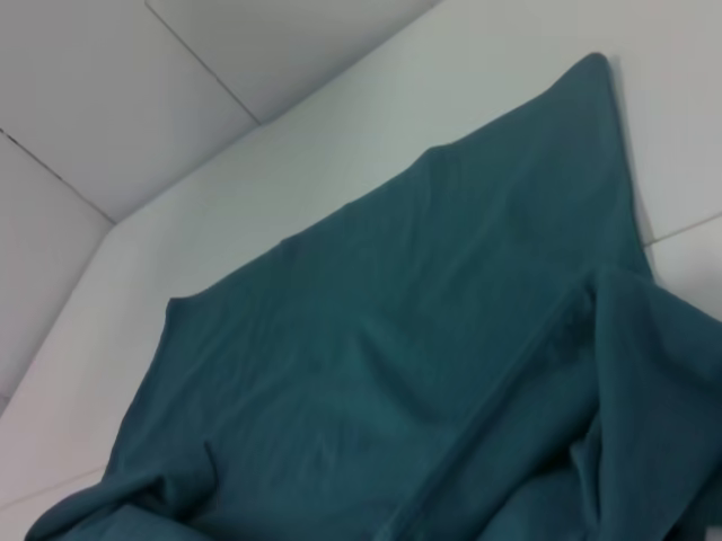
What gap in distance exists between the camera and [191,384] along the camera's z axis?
2.234ft

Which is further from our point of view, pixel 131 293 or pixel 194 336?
pixel 131 293

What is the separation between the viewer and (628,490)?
0.282m

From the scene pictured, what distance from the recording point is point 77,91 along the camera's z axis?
1158mm

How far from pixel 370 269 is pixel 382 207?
0.085 meters

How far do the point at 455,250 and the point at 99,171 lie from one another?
0.959 meters

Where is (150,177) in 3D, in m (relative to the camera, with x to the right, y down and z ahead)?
(-0.402, -0.175, 1.269)

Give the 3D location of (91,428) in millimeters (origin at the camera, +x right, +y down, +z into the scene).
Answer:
(-317, 180, 793)

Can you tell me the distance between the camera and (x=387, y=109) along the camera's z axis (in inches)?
31.92

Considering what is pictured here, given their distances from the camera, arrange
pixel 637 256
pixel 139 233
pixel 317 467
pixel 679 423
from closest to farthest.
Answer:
pixel 679 423 < pixel 637 256 < pixel 317 467 < pixel 139 233

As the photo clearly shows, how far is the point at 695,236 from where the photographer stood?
385mm

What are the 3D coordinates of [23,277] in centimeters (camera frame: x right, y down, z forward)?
(-60.6, 1.0, 121.3)

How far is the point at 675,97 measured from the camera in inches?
18.75

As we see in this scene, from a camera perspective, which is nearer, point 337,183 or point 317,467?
point 317,467

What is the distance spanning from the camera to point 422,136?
700mm

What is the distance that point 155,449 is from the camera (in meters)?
0.643

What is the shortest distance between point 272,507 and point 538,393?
0.216 metres

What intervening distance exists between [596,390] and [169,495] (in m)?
0.339

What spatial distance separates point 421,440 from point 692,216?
205 mm

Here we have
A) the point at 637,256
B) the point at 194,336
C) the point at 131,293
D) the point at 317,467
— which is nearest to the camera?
the point at 637,256

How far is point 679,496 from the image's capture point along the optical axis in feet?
0.907

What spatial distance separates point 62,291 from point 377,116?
761mm

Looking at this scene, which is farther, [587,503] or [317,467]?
[317,467]
